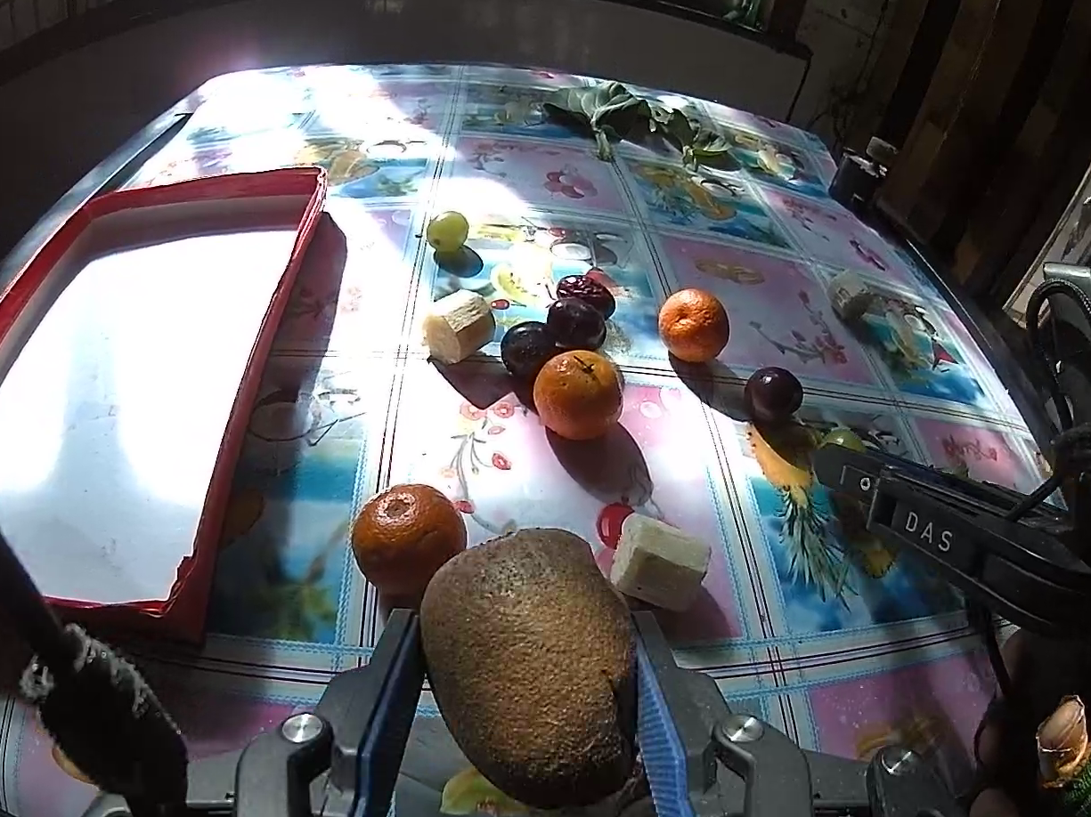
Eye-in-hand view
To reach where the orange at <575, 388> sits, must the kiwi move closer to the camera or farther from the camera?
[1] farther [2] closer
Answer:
1
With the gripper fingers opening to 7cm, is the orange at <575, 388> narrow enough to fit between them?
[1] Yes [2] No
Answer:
1
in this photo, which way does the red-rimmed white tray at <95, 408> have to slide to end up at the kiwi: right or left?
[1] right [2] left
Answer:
1
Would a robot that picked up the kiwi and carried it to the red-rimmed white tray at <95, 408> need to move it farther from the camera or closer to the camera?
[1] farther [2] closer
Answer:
1
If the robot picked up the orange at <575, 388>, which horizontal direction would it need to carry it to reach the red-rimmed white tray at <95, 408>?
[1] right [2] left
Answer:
2
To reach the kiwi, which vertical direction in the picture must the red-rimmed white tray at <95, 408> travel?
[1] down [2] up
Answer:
1
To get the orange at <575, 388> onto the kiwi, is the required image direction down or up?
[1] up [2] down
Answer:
2
